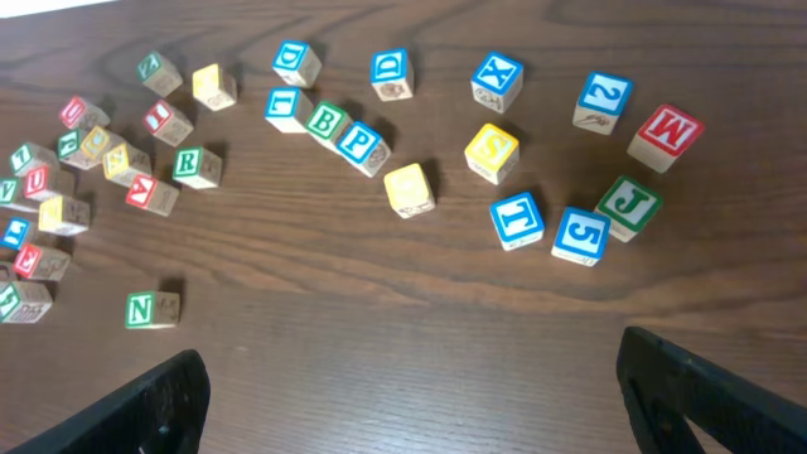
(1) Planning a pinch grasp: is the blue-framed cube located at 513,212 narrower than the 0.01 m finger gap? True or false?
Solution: False
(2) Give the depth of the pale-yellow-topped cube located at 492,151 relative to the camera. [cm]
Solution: 30.4
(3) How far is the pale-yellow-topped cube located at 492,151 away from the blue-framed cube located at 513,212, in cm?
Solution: 5.0
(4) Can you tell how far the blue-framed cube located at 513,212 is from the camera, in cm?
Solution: 28.7
